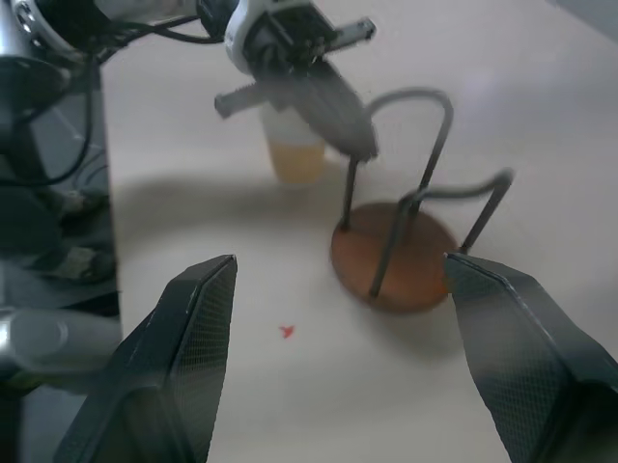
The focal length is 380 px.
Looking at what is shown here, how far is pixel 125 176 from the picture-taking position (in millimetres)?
419

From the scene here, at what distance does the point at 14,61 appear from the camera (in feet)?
0.96

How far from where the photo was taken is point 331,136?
0.830ft

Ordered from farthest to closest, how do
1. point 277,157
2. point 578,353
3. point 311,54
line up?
point 277,157, point 311,54, point 578,353

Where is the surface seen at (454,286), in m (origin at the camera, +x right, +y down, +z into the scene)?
(0.039, 0.014, 0.097)

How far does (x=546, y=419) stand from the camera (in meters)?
0.06

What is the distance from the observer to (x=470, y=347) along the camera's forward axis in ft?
0.28

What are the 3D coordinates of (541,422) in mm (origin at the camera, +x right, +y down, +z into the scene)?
(41, 33, 65)

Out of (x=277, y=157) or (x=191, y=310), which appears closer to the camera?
(x=191, y=310)

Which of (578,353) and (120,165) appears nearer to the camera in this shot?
(578,353)

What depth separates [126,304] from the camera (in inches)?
13.35

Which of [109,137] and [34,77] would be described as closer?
[34,77]

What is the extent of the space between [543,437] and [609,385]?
1.5 cm

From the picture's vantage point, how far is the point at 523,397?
68mm

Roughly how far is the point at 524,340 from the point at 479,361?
0.056 ft

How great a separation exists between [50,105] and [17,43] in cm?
5.0

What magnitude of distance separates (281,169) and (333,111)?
0.16m

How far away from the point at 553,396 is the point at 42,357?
1.787 ft

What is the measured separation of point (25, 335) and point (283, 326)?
0.33 meters

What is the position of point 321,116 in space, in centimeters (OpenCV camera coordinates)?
(1.2, -7.5, 24.9)

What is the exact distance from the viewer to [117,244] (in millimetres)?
372

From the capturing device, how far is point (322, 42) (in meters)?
0.24

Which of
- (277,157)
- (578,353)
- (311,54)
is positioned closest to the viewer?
(578,353)
